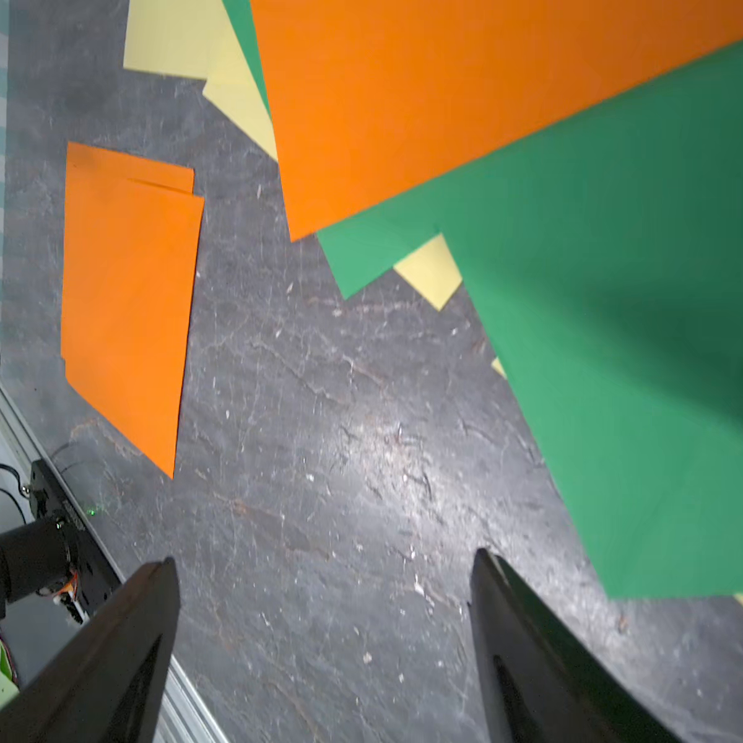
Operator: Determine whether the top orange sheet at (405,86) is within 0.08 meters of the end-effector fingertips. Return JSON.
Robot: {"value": false}
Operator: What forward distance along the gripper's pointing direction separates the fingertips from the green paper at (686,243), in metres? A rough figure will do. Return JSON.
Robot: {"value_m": 0.06}
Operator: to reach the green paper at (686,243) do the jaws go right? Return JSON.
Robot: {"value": true}
